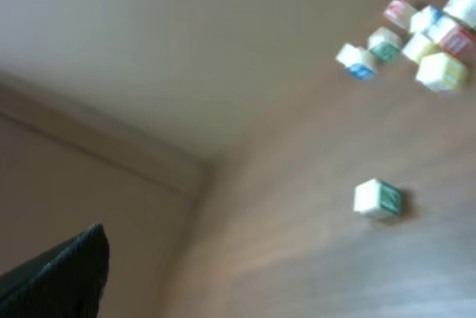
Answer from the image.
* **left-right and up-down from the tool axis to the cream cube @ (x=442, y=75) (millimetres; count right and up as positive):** (143, -72)
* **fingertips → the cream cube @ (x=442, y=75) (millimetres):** 350
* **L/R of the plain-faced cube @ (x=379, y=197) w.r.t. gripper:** right
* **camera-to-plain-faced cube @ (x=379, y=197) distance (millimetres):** 397
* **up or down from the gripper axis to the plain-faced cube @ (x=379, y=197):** down
